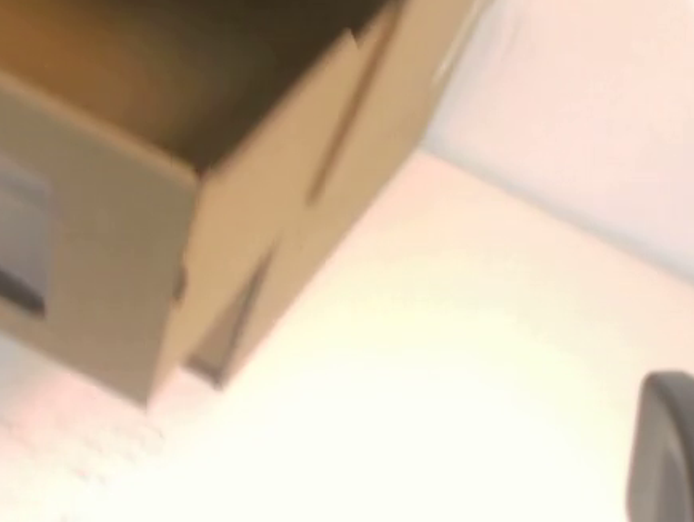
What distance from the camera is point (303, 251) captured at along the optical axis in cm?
54.6

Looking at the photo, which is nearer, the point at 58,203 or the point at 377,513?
the point at 58,203

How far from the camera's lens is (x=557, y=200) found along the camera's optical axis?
812mm

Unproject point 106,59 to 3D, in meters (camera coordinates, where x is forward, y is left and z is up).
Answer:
(0.492, 0.123, 0.103)

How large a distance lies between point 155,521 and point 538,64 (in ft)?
1.514

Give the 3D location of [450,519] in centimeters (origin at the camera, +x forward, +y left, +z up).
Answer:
(54.0, -5.8, -14.4)

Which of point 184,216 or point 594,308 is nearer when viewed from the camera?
point 184,216

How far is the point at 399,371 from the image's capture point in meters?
0.615

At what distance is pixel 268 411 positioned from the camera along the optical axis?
55.6 centimetres

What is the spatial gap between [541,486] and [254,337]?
0.194 m

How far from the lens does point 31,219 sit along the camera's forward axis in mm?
342

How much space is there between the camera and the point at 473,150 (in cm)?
81.5

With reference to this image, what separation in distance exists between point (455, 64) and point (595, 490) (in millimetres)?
336

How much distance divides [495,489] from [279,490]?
13.3 centimetres

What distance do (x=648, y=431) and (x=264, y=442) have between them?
1.442 feet

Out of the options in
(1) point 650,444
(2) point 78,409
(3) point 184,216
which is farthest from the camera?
(2) point 78,409

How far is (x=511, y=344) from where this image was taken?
0.671m

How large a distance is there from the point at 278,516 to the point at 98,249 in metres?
0.239

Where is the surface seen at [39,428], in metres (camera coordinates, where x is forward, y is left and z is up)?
(0.499, 0.159, -0.087)

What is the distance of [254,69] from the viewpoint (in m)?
0.503

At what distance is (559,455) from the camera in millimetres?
604

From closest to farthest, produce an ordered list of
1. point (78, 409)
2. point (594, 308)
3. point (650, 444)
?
1. point (650, 444)
2. point (78, 409)
3. point (594, 308)

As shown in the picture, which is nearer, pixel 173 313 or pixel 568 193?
pixel 173 313
